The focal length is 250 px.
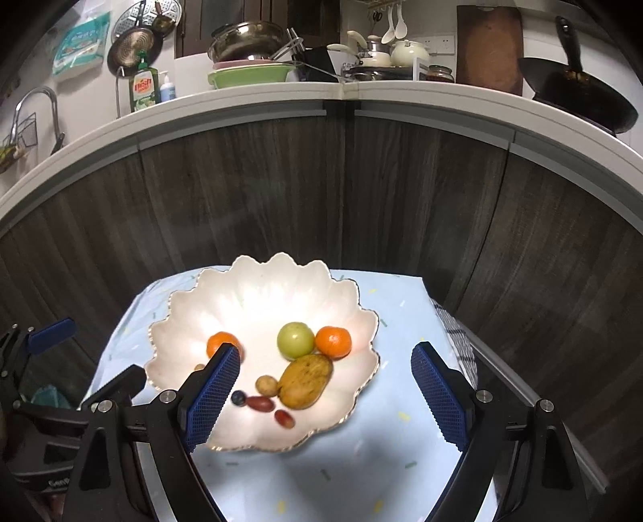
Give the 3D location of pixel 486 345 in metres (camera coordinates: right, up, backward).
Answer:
(0.287, -0.123, -0.360)

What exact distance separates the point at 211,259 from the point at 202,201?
5.53 inches

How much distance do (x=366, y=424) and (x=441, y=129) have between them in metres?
0.416

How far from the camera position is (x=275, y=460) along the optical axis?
20.7cm

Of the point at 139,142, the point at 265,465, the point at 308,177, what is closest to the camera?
the point at 265,465

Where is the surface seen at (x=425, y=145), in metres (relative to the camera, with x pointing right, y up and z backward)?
(0.163, 0.213, -0.340)

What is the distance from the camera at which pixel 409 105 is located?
0.325m

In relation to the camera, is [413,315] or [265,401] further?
[413,315]

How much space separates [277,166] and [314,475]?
53.2 centimetres

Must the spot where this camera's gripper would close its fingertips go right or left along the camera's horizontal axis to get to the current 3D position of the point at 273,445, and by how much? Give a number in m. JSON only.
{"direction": "left", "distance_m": 0.046}

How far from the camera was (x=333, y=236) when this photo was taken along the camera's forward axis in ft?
2.221

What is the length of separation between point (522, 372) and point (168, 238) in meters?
0.712

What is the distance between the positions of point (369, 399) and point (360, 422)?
1.25 inches

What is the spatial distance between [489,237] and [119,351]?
1.980 ft

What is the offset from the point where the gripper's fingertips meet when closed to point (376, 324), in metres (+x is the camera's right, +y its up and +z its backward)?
(0.057, -0.018, -0.142)

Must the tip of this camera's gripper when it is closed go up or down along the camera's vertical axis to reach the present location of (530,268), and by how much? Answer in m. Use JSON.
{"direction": "up", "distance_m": 0.048}

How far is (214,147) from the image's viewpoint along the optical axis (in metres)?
0.393

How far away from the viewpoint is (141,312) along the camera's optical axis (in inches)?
14.04

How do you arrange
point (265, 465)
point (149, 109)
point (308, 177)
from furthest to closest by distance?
point (308, 177)
point (149, 109)
point (265, 465)

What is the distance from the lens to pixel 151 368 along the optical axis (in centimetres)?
21.8

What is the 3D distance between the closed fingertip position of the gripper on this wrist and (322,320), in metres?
0.216

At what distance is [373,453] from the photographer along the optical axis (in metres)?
0.212

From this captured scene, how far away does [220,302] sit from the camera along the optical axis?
35.0 centimetres

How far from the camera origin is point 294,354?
283 mm

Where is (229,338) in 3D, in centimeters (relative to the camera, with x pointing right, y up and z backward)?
(-11.8, -7.6, -28.3)

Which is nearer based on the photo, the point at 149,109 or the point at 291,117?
the point at 149,109
